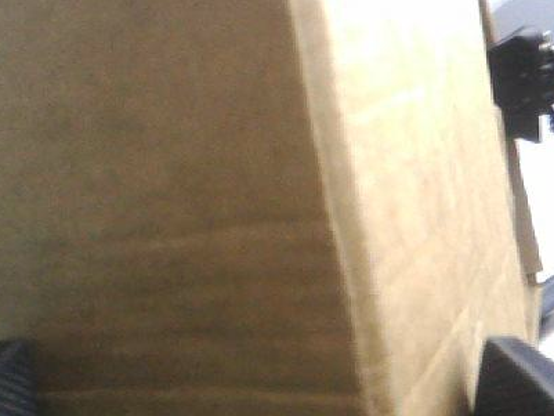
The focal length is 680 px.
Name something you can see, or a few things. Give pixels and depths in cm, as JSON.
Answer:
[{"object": "folded board", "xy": [176, 185], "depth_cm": 9.5}]

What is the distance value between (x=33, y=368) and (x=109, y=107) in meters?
0.05

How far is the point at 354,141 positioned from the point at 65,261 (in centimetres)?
5.1

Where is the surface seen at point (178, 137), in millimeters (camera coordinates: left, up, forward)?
(13, 10, 93)

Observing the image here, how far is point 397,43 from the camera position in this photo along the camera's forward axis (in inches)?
4.54

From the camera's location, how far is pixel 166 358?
0.10 meters

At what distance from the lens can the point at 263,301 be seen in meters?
0.09

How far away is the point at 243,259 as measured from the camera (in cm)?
9.3

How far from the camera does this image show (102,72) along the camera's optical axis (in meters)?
0.10

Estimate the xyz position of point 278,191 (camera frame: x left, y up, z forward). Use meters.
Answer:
(0.000, 0.002, 0.088)

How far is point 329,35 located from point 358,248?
0.088ft

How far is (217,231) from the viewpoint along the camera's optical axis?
9.4cm

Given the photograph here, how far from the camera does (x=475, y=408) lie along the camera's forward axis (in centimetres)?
12.1

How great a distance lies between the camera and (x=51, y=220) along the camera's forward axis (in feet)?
0.35

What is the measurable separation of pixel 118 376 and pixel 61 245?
23 mm
